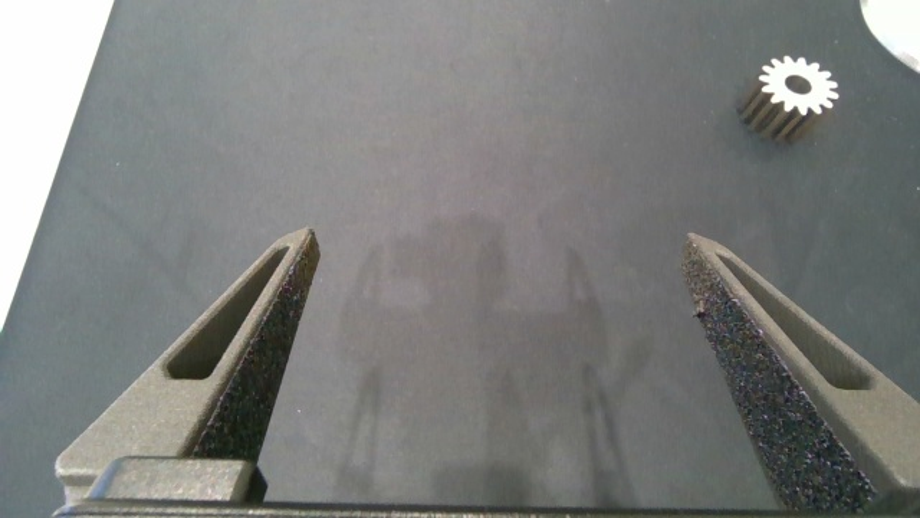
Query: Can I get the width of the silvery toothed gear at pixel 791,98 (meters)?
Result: Just about 0.040 m.
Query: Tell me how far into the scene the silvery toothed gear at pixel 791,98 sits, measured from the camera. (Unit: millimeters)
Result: Roughly 259 mm.
